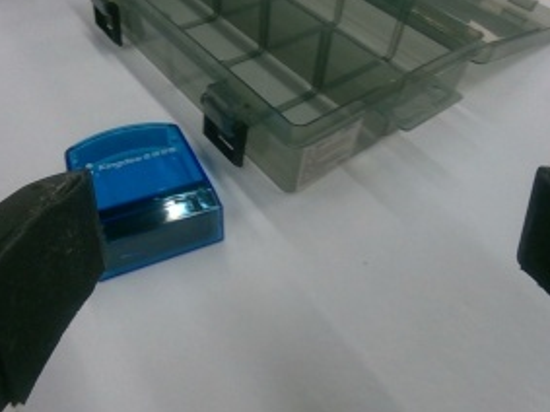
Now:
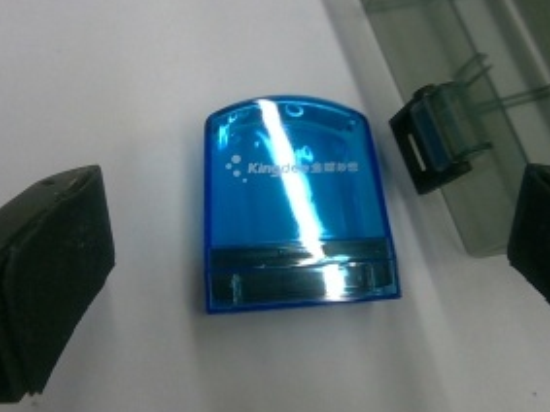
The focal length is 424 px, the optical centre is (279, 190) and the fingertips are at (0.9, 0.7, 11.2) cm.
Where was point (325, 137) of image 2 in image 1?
[150, 140]
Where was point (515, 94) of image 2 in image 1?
[290, 100]
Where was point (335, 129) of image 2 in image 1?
[156, 135]
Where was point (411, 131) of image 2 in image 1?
[216, 131]
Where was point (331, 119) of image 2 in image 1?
[152, 131]
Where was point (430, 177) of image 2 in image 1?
[235, 149]
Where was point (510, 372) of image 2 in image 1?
[342, 254]
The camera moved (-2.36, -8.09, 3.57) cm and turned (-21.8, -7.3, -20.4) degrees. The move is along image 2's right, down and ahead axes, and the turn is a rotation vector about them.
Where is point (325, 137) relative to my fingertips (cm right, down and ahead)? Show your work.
Same point in image 1: (150, 140)
Lens distortion: small
Corrected for the turn = (150, 140) rotated by (21.8, 7.3, 20.4) degrees = (251, -73)
Disparity in y = -73 − 137 = -210 px
Pixels from centre = -73 − 190 = -263 px
Depth = (focal length × move down − pixels from centre × move ahead) ÷ disparity = (424 × (-8.09) − (-263) × 3.57) ÷ (-210) = (-3430.16 − (-938.91)) ÷ (-210) = -2491.25 ÷ (-210) = 11.9 cm
Right of the camera = (x − centre x) × depth ÷ focal length = (325 − 279) × 11.9 ÷ 424 = 1.3 cm
Down from the camera = (y − centre y) × depth ÷ focal length = (137 − 190) × 11.9 ÷ 424 = -1.5 cm
From the fingertips = (right, down, depth) − fingertips = (1.3, -1.5, 11.9) − (0.9, 0.7, 11.2) = (0.4, -2.2, 0.7) cm
Between the fingers? no
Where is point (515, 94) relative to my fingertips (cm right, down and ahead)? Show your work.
Same point in image 1: (290, 100)
Lens distortion: small
Corrected for the turn = (290, 100) rotated by (21.8, 7.3, 20.4) degrees = (420, -71)
Disparity in y = -71 − 94 = -165 px
Pixels from centre = -71 − 190 = -261 px
Depth = (focal length × move down − pixels from centre × move ahead) ÷ disparity = (424 × (-8.09) − (-261) × 3.57) ÷ (-165) = (-3430.16 − (-931.77)) ÷ (-165) = -2498.39 ÷ (-165) = 15.1 cm
Right of the camera ≈ 8.5 cm
Down from the camera ≈ -3.5 cm
From the fingertips = (right, down, depth) − fingertips = (8.5, -3.5, 15.1) − (0.9, 0.7, 11.2) = (7.6, -4.2, 3.9) cm
Between the fingers? no
